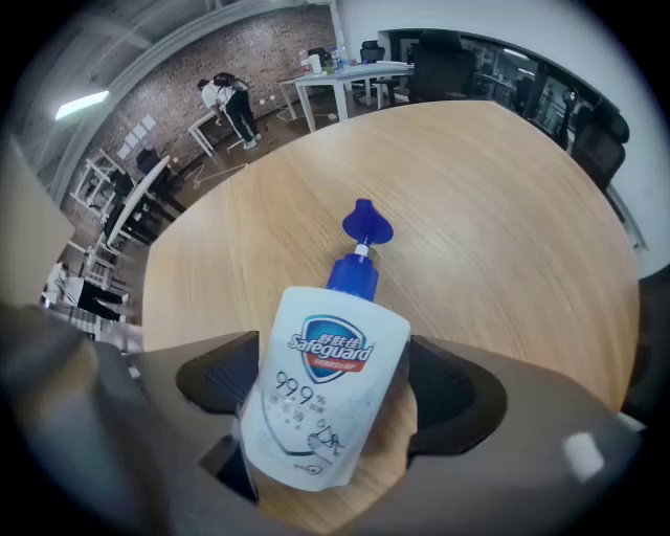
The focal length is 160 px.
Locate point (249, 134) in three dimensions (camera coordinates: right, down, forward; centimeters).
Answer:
(-123.1, -186.0, 169.1)

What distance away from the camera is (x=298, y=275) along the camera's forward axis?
0.13 meters

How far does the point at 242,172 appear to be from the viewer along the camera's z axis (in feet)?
0.69

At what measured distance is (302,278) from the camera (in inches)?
5.04

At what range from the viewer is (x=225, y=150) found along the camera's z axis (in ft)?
6.60

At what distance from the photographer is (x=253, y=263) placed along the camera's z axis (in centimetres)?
14.1

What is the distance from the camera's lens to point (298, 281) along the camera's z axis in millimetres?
128

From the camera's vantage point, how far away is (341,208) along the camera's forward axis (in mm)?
146

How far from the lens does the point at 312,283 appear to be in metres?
0.12

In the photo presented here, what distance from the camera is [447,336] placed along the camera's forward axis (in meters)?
0.09
